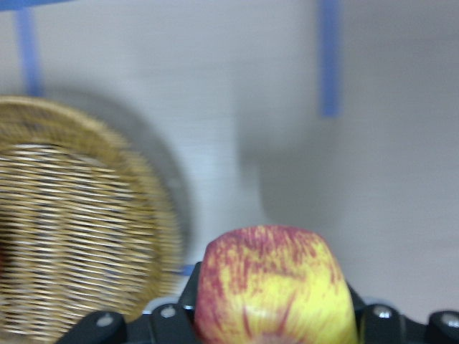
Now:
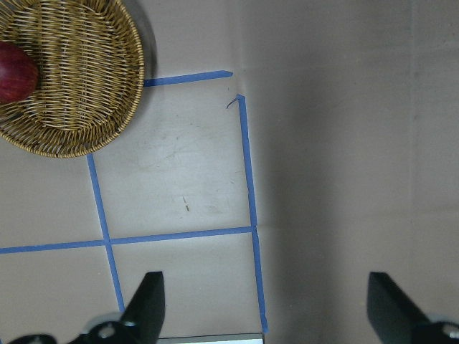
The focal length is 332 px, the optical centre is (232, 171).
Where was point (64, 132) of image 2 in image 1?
out of view
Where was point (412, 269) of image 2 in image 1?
out of view
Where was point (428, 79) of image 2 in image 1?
out of view
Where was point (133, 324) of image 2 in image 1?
on the gripper
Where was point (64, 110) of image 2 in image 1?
out of view
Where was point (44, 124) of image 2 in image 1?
out of view
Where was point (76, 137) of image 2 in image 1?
out of view
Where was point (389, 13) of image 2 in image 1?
out of view
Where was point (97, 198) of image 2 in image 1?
out of view
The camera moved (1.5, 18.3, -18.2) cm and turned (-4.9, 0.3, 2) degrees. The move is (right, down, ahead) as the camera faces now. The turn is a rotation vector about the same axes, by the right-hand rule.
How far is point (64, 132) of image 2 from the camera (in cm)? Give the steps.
Match in image 1: out of view, so can't triangulate
Depth by eye ≈ 48.4 cm
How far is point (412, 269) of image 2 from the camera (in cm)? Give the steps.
Match in image 1: out of view, so can't triangulate
Depth by eye ≈ 52.2 cm
